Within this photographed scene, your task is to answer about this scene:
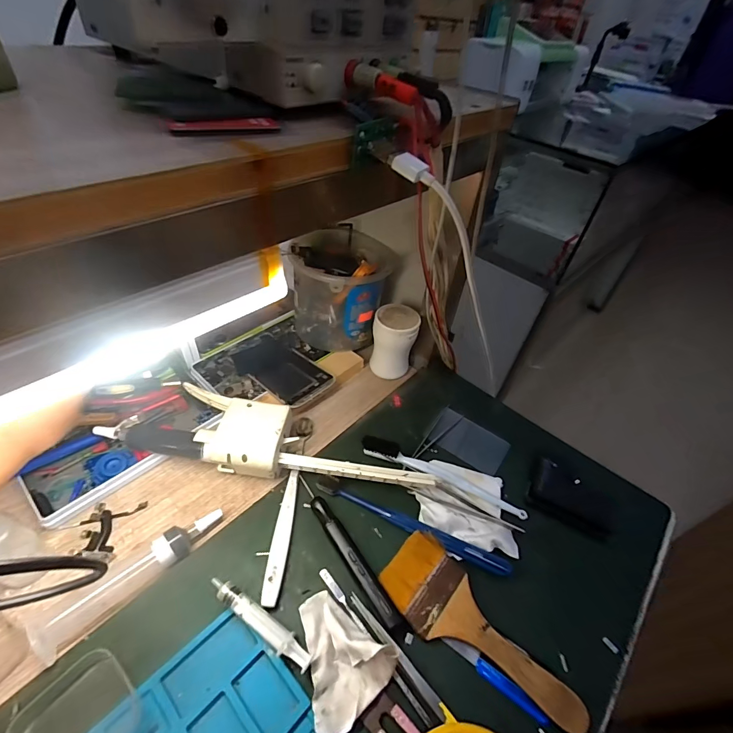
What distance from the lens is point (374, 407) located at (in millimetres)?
461

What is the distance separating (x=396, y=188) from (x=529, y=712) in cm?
37.9

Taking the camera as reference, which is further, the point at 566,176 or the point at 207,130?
the point at 566,176

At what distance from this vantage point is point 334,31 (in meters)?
0.204

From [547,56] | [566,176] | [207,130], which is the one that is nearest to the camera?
[207,130]

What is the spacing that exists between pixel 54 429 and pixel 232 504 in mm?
154

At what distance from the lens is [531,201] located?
3.076 ft

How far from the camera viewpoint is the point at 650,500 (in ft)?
1.269

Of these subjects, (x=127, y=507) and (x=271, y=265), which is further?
(x=127, y=507)

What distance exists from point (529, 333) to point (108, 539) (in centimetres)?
99.2

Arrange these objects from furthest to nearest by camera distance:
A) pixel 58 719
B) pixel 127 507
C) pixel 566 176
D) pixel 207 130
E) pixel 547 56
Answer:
pixel 547 56
pixel 566 176
pixel 127 507
pixel 58 719
pixel 207 130

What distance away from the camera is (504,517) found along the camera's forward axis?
37.0 centimetres

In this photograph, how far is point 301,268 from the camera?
440 millimetres

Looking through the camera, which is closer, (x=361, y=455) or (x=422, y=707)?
(x=422, y=707)

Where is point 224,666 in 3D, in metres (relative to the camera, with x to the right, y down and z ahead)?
(-0.100, 0.211, 0.273)

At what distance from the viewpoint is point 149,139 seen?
0.175 m

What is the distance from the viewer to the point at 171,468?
0.384 metres

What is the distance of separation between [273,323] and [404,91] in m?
0.360

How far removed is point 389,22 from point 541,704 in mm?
449

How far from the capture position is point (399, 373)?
49.5 centimetres

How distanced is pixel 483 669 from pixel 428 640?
42 mm

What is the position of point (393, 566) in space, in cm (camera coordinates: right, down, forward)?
(2.2, 16.8, 32.7)

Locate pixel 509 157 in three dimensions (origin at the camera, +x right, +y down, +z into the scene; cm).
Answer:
(48.5, -70.9, 131.6)
